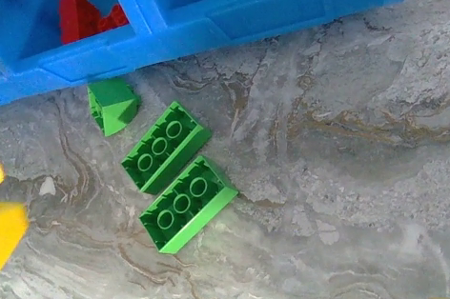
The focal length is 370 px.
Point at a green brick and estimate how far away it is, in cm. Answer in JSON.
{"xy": [199, 193], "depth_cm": 25.0}
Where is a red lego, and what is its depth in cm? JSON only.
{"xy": [78, 16], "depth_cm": 32.3}
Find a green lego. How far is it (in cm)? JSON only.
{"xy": [114, 103], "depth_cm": 29.2}
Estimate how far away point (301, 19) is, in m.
0.23
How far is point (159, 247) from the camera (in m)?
0.25
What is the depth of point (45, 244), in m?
0.33
